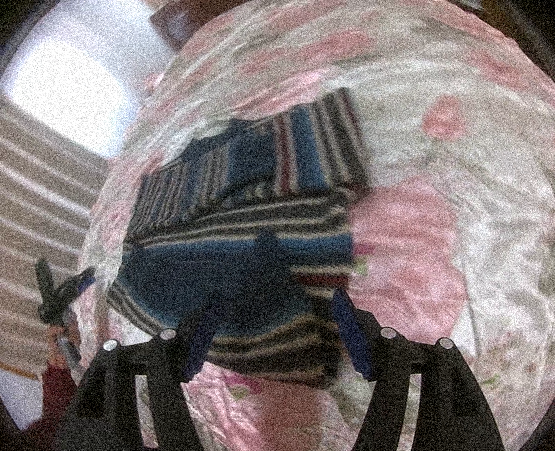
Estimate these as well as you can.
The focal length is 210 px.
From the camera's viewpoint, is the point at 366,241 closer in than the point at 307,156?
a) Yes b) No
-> a)
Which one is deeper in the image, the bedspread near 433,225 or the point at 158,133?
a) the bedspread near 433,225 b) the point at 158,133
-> b)
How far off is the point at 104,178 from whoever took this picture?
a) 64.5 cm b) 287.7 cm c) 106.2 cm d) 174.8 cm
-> c)
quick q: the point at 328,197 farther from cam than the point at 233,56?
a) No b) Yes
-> a)
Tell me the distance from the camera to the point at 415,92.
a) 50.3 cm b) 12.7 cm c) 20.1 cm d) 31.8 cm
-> c)
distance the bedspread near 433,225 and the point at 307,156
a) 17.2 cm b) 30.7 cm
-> a)
